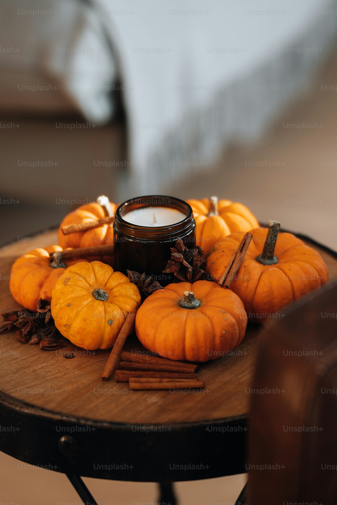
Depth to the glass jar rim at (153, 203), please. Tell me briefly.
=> Close to 79.6 centimetres.
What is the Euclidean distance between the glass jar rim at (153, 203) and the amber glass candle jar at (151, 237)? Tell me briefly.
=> Roughly 6.6 centimetres.
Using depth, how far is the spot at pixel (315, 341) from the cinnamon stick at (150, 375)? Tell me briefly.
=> Somewhere around 20.5 centimetres.
